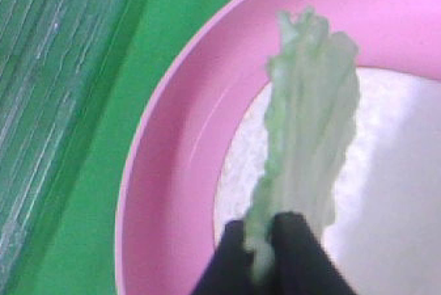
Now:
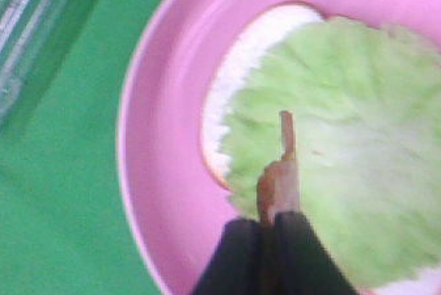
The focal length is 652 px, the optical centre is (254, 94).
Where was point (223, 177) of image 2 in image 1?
hidden
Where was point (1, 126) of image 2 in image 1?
[8, 286]
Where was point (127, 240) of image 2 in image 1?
out of view
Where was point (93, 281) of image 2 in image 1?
out of view
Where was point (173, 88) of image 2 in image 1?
[181, 197]
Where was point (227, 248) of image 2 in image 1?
on the gripper
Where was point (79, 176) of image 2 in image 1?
out of view
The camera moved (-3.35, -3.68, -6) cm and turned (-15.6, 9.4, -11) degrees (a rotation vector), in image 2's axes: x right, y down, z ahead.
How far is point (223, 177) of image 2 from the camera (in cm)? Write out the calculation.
Match in image 1: hidden, so can't triangulate
Estimated depth ≈ 29.3 cm
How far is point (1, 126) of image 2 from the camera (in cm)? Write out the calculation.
Match in image 1: (8, 286)
Lens distortion: small
With the camera's turn undone = (8, 286) rotated by (15.6, -9.4, 11) degrees = (-130, 49)
Shift in x = -130 - 1 = -131 px
Pixels from centre = -130 - 254 = -384 px
Depth = (focal length × move right - pixels from centre × move ahead) / shift = (652 × (-3.35) - (-384) × (-6)) / (-131) = (-2184.2 - 2304) / (-131) = -4488.2 / (-131) = 34.3 cm
